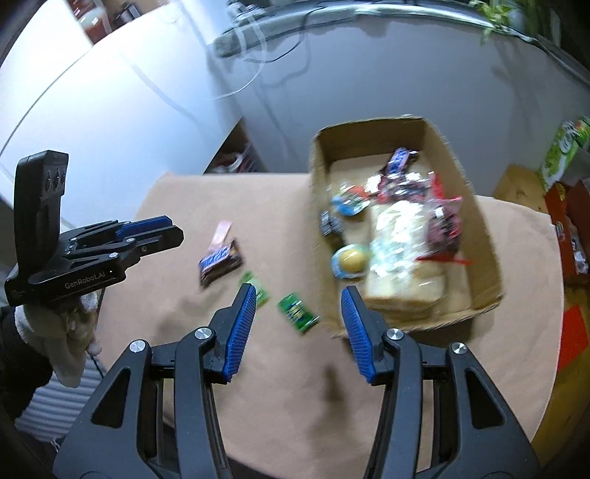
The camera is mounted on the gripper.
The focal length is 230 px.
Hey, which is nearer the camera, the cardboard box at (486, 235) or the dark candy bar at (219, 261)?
The cardboard box
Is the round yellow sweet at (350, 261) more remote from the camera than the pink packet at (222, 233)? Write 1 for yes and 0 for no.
0
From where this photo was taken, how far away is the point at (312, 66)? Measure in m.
Approximately 0.497 m
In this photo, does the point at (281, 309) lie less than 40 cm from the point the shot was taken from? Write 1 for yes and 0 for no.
1
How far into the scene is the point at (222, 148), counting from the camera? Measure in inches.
Approximately 33.2 in
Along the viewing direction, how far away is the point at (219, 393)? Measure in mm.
Approximately 217 mm
